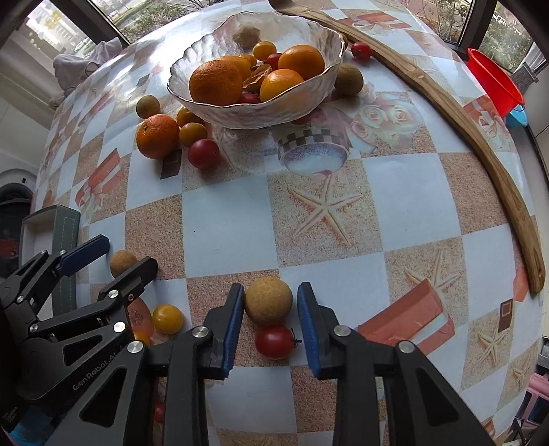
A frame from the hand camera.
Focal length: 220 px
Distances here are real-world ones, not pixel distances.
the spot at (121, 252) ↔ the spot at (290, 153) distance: 146 millimetres.
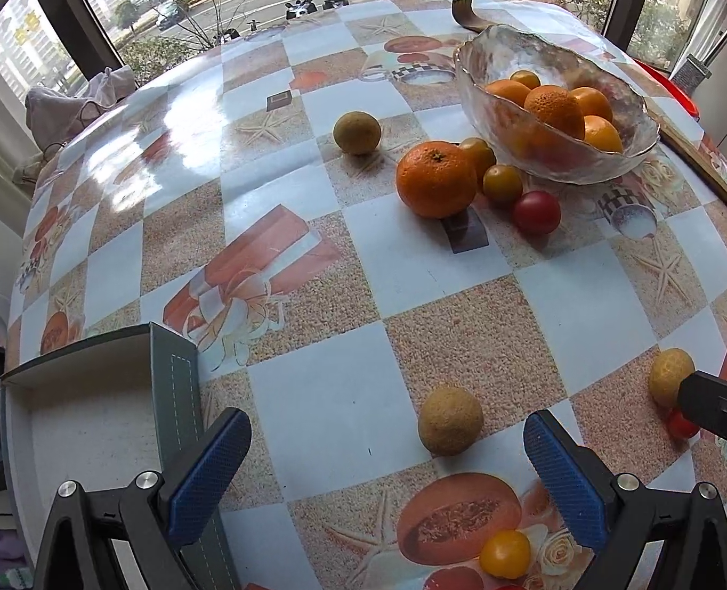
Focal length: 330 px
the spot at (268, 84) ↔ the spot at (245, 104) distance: 28 millimetres.
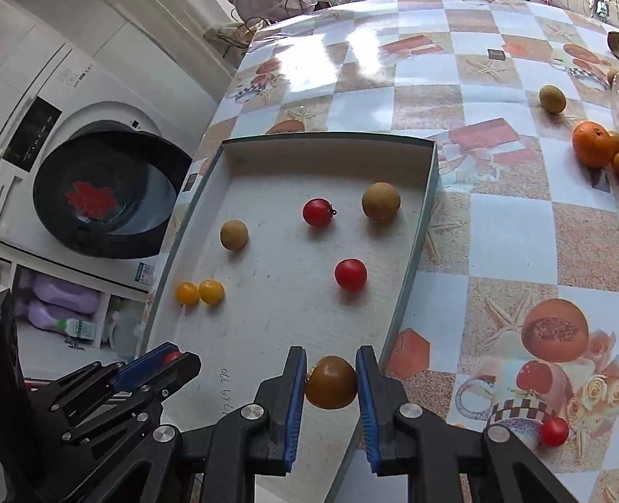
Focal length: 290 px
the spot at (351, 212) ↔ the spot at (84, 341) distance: 1004 millimetres.
